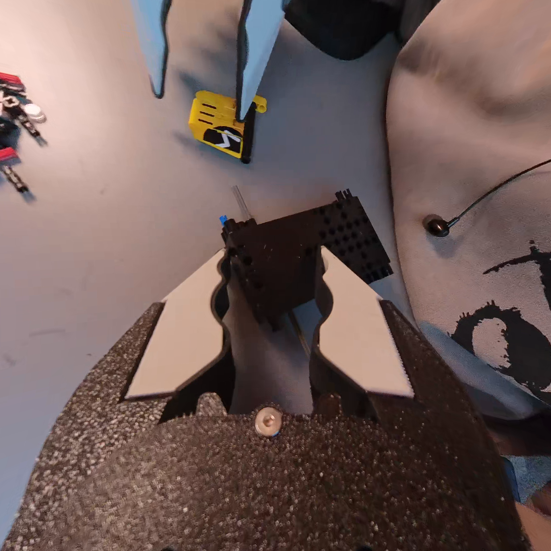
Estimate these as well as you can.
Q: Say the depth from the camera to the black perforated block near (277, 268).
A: Approx. 5.6 in.
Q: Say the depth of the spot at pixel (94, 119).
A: Approx. 6.0 in.
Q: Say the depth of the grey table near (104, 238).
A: Approx. 5.5 in.
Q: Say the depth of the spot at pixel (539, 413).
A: Approx. 7.6 in.
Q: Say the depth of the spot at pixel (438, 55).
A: Approx. 7.7 in.
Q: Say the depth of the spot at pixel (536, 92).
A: Approx. 5.6 in.
